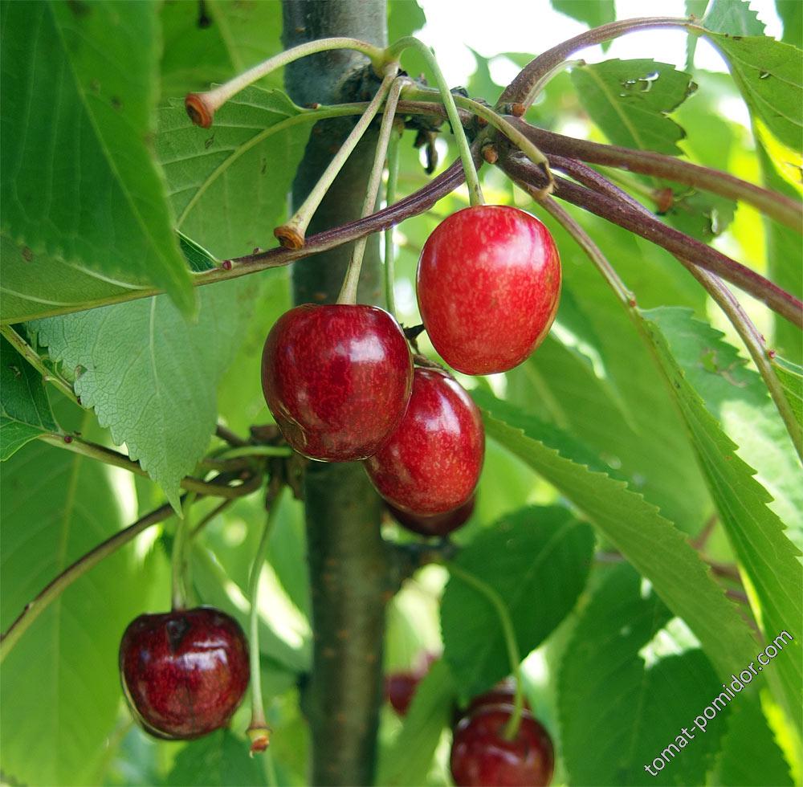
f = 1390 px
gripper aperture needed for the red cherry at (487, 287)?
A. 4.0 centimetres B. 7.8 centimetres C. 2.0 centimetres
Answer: C.
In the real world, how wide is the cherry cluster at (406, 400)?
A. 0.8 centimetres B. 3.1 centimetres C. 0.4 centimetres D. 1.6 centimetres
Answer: B.
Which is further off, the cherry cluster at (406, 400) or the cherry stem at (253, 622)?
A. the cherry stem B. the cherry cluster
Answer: A.
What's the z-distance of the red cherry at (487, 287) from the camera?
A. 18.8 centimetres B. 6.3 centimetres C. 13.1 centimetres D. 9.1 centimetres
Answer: A.
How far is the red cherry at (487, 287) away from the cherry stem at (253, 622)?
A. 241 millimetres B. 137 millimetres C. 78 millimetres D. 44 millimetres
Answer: C.
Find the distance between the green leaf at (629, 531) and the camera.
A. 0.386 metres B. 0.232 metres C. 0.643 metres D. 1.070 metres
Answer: B.
